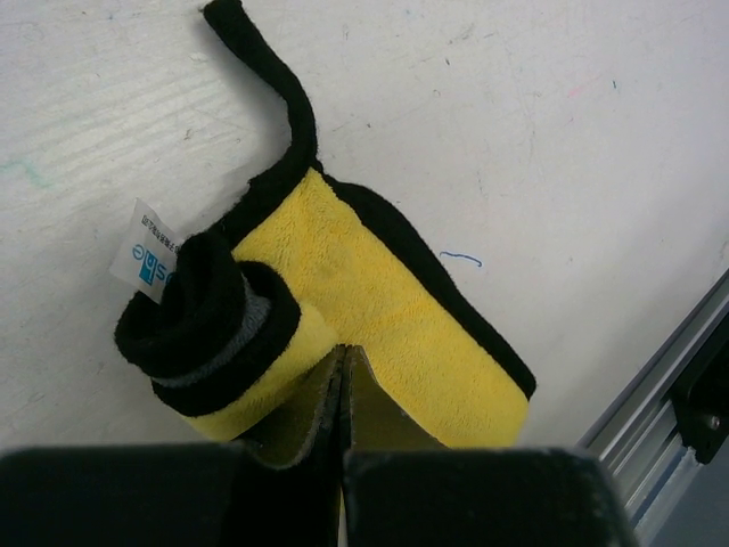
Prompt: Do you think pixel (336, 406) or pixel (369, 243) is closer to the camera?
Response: Pixel (336, 406).

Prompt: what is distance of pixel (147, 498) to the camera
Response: 3.1 cm.

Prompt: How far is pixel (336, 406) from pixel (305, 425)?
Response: 1.3 cm.

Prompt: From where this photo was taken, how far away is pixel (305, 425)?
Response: 8.2 cm.

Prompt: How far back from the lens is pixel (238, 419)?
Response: 11.0 cm.

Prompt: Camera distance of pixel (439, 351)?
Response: 16.6 cm.

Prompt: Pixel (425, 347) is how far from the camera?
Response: 16.3 cm.

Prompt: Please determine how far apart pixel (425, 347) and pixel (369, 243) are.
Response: 4.4 cm.

